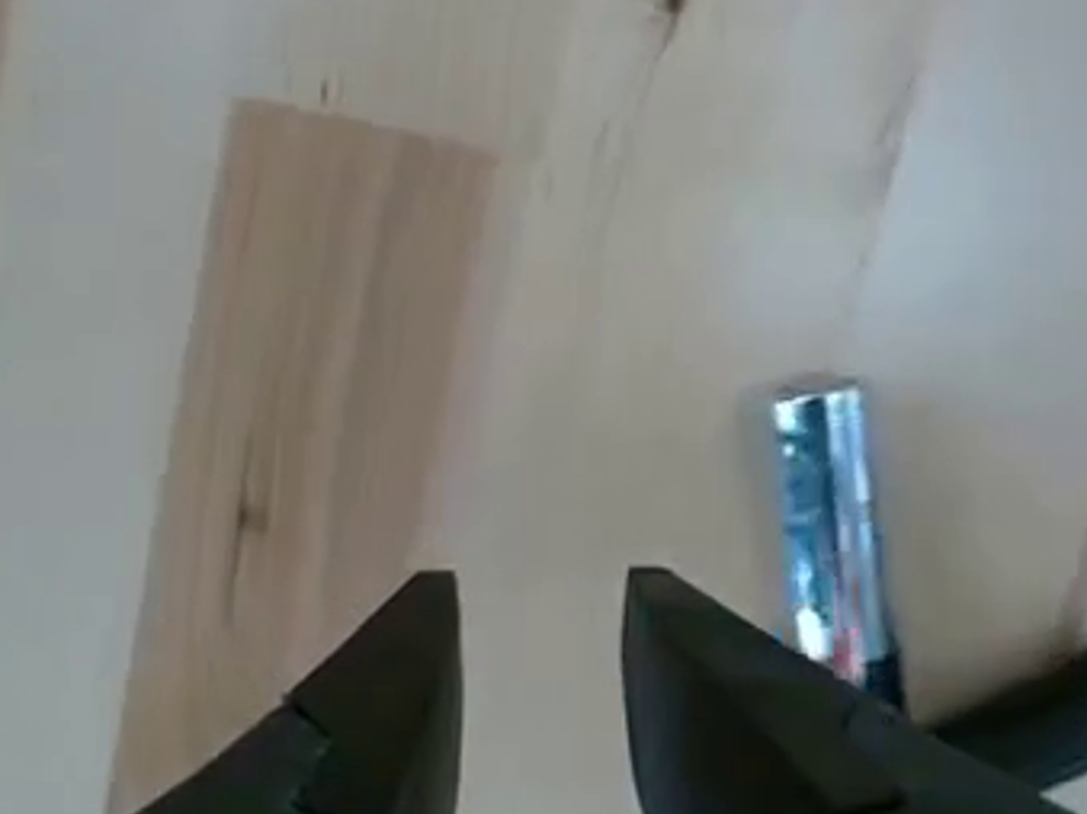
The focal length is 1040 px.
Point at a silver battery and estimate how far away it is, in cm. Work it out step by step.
Pixel: (841, 626)
Edges: (784, 538), (876, 527)
Apparent size = √((876 - 784)² + (538 - 527)²) = 93 px
Real size ≈ 1.3 cm
Distance from the camera = focal length · real size / apparent size = 1040 · 1.3 / 93 = 14.5 cm
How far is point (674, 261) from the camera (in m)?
0.142
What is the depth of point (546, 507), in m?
0.149
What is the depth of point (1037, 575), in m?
0.144
